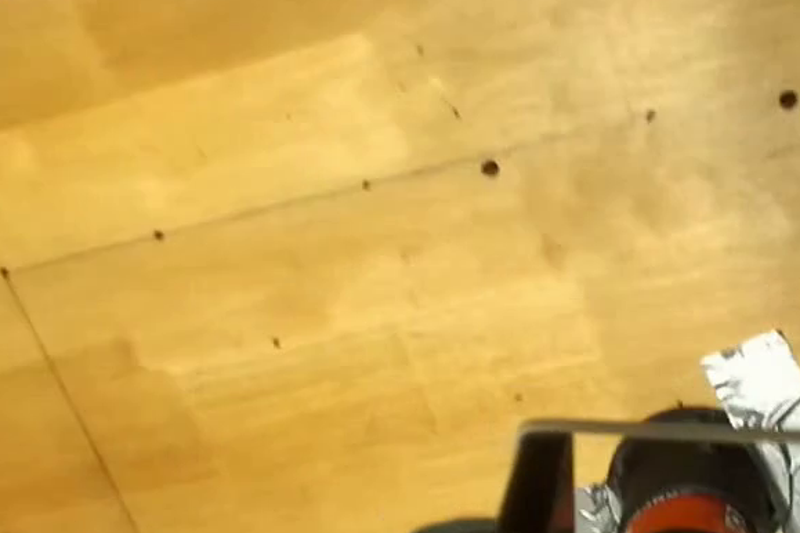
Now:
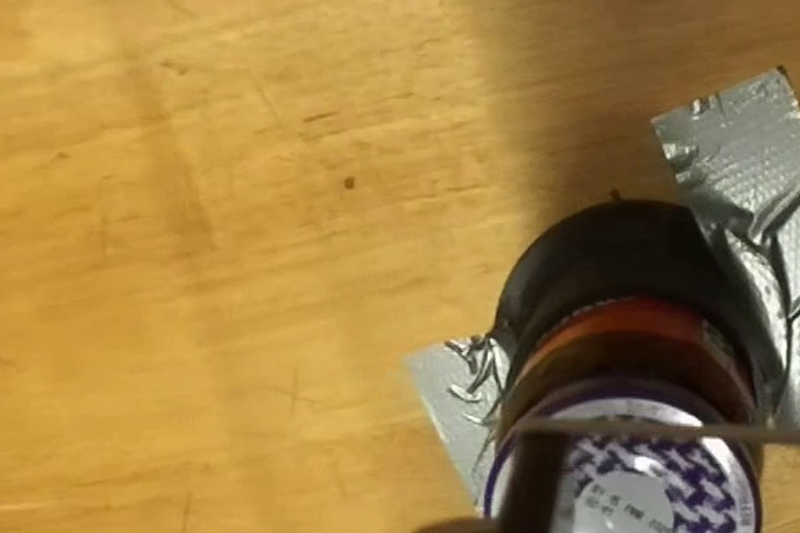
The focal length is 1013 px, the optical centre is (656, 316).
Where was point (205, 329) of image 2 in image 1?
[433, 479]
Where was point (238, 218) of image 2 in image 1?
[452, 417]
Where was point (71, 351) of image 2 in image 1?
[353, 492]
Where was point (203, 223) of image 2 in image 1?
[432, 420]
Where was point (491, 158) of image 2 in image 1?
[603, 382]
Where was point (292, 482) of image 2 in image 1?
out of view
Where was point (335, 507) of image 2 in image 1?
out of view
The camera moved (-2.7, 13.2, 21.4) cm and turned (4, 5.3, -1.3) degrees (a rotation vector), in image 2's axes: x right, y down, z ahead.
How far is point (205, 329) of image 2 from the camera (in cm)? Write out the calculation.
Same point in image 1: (433, 479)
Lens distortion: small
Corrected for the turn = (433, 479) rotated by (-4, -5.3, 1.3) degrees = (324, 551)
Disparity in y = 551 − 329 = 222 px
Pixels from centre = 551 − 316 = 235 px
Depth = (focal length × move down − pixels from centre × move ahead) / disparity = (1013 × 13.2 − 235 × 21.4) / 222 = (13371.6 − 5029) / 222 = 8342.6 / 222 = 37.6 cm
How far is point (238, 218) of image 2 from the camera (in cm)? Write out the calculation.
Same point in image 1: (452, 417)
Lens distortion: small
Corrected for the turn = (452, 417) rotated by (-4, -5.3, 1.3) degrees = (347, 486)
Disparity in y = 486 − 218 = 268 px
Pixels from centre = 486 − 316 = 170 px
Depth = (focal length × move down − pixels from centre × move ahead) / disparity = (1013 × 13.2 − 170 × 21.4) / 268 = (13371.6 − 3638) / 268 = 9733.6 / 268 = 36.3 cm
